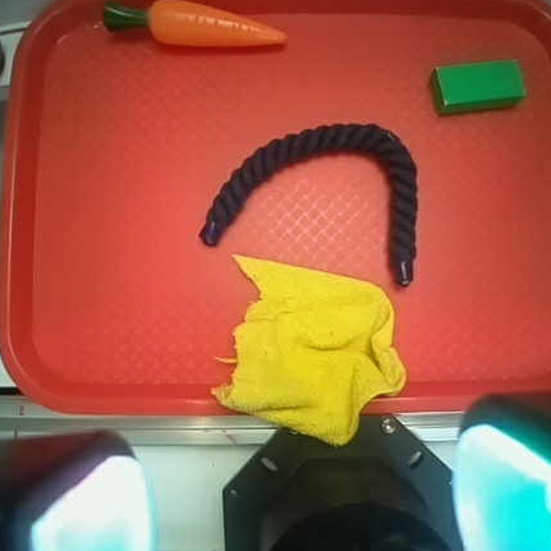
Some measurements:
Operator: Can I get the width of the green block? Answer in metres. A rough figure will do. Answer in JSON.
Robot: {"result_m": 0.03}
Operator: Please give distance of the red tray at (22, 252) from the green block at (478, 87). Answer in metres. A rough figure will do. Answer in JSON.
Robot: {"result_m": 0.34}
